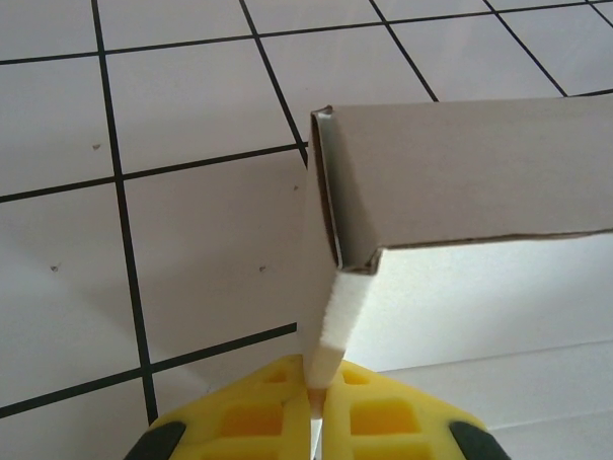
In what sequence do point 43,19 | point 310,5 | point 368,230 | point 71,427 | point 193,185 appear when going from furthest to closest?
point 310,5 > point 43,19 > point 193,185 > point 71,427 > point 368,230

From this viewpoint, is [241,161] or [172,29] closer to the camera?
[241,161]

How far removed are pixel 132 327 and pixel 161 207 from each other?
0.062 metres

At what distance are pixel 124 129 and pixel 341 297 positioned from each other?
20.1cm

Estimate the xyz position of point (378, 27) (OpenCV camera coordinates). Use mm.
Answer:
(53, -150, 297)

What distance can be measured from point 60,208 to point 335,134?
0.166 meters

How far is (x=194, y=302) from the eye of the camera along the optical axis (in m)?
0.180

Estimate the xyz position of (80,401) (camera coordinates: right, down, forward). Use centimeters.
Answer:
(-8.9, 6.7, 15.5)

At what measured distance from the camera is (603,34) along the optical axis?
328 millimetres

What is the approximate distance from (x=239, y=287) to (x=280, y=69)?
0.500 ft

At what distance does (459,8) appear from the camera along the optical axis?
32.2cm

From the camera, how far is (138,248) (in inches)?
7.46

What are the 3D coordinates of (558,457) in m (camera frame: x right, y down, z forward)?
(0.106, 0.095, 0.165)

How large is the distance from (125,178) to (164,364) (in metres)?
0.099

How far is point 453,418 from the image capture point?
64 mm

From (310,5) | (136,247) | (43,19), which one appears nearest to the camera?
(136,247)

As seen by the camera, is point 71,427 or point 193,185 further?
point 193,185

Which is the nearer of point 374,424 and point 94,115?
point 374,424

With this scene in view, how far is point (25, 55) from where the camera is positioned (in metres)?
0.242

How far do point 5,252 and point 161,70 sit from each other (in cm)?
13.8

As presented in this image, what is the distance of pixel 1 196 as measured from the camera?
0.638 ft

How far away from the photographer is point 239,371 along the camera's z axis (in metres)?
0.168

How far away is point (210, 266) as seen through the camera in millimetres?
189
